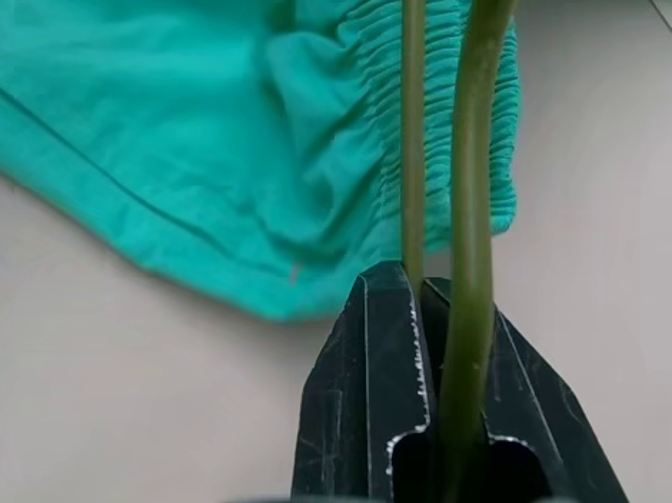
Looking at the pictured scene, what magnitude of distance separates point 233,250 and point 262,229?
1.3cm

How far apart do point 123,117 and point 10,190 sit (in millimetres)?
39

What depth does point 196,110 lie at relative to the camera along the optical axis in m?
0.185

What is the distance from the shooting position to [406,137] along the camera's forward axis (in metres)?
0.096

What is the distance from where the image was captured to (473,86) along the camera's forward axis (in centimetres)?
6.3

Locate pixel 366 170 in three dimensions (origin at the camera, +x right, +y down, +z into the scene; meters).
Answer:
(0.007, -0.018, 0.124)

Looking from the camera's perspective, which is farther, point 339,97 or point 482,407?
point 339,97

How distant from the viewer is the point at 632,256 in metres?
0.196

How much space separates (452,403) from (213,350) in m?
0.106

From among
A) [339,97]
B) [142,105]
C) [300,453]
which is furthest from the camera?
[142,105]

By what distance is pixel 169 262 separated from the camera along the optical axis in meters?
0.164

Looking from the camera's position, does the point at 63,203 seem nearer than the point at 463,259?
No

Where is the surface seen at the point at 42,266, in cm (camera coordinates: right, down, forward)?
(-8.2, 0.4, 16.3)

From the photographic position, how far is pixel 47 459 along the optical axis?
0.475 ft

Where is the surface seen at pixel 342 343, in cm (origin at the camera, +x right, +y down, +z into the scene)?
(0.1, 1.2, 7.2)

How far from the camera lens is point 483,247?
0.063 m

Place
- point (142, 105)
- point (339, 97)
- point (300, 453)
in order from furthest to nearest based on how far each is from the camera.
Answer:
point (142, 105)
point (339, 97)
point (300, 453)

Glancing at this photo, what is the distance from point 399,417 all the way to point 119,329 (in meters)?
0.119

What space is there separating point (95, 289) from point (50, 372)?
0.079 feet

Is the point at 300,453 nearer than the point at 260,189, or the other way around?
the point at 300,453

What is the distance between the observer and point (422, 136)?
0.096 m

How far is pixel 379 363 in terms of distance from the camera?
2.59 inches

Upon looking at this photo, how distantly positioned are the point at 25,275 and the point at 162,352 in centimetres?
4.4
